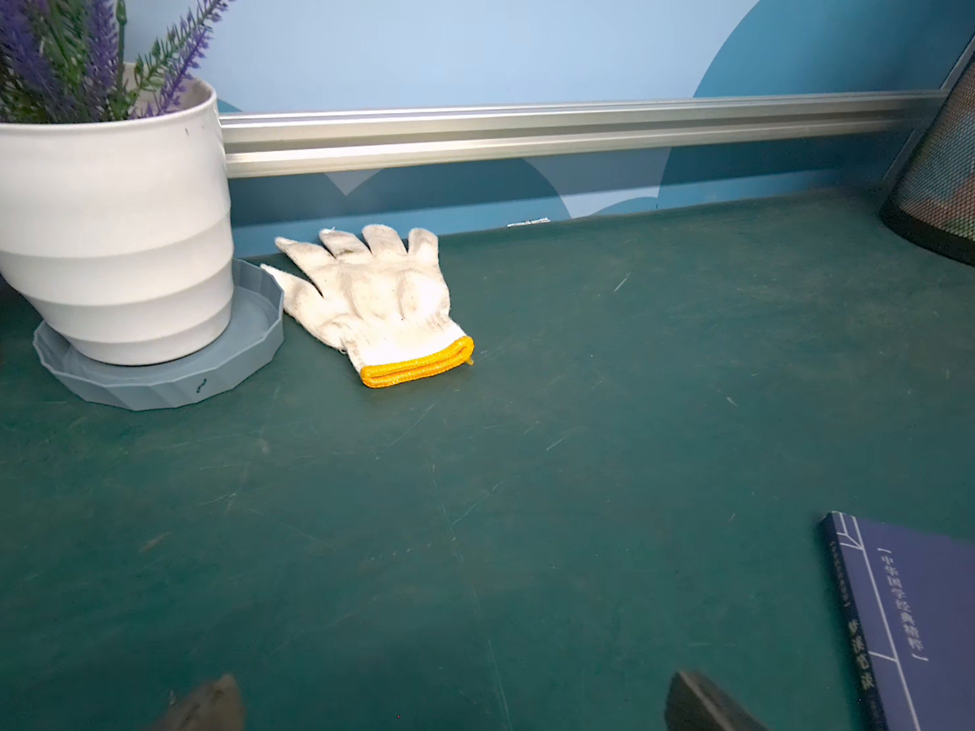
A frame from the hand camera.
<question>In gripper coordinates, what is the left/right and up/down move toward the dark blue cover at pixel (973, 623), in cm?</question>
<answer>right by 20.8 and down by 6.6</answer>
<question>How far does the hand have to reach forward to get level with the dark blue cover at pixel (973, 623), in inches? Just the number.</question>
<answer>2.3</answer>
